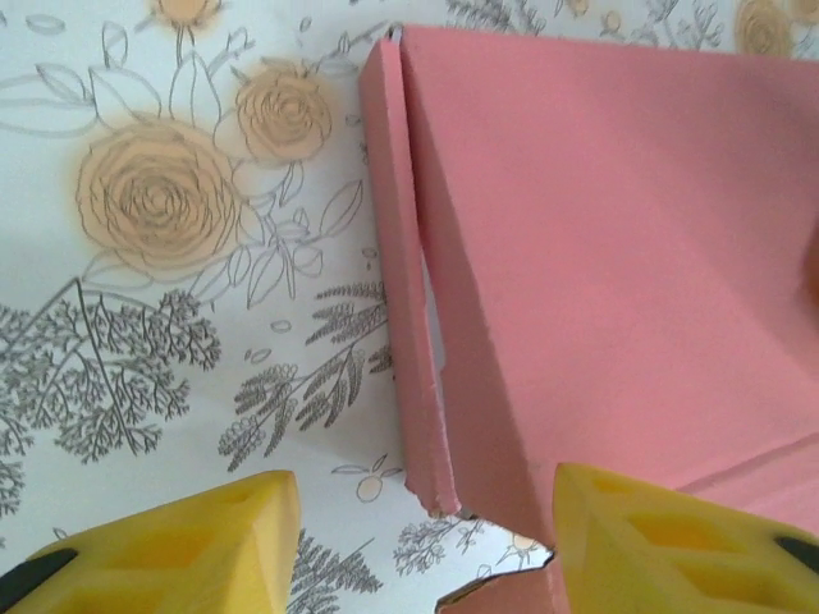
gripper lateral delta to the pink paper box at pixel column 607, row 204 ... 5.1 centimetres to the right
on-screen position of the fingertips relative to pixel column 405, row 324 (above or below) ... below
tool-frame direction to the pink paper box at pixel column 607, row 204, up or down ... up
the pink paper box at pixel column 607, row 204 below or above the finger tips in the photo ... above
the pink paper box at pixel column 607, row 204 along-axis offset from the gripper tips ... 6.5 centimetres
